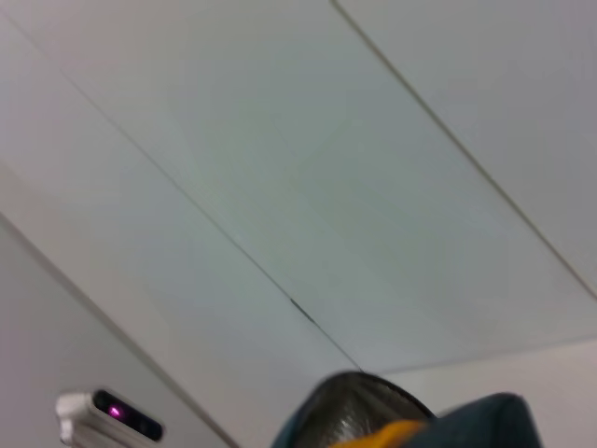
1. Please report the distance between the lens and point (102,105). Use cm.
About 65.0 cm.
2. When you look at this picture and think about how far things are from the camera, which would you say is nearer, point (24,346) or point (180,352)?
Point (180,352).
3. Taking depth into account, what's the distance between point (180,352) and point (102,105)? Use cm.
About 57.2 cm.
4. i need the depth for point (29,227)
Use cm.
About 112.7 cm.
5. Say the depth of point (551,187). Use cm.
About 39.9 cm.
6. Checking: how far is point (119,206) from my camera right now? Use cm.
About 80.3 cm.
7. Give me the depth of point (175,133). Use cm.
About 60.1 cm.
